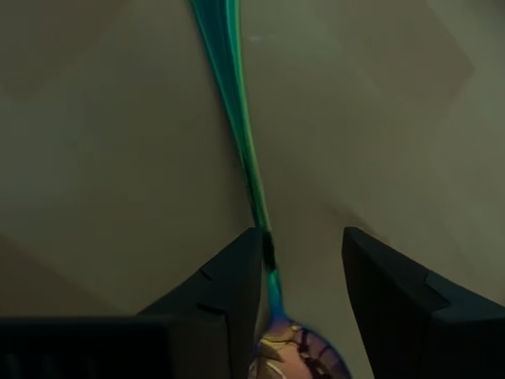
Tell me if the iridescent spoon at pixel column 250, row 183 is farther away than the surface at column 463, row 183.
No
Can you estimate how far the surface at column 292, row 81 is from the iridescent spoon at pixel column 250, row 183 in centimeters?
4.1
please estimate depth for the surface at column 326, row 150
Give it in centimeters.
13.1
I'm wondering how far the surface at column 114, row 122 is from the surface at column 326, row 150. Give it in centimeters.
7.5
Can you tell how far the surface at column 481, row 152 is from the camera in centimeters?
15.2
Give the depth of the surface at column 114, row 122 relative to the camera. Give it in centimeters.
11.1
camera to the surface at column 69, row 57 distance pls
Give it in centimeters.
10.8
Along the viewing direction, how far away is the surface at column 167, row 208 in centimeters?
11.6
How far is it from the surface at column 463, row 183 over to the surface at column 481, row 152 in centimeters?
1.8
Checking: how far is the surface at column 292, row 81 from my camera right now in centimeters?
12.7
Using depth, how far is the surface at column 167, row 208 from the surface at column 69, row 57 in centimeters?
5.4
